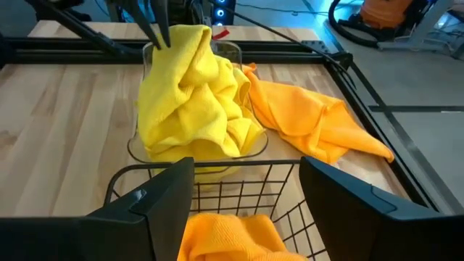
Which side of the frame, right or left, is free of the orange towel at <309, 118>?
left
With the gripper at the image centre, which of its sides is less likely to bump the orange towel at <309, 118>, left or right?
left
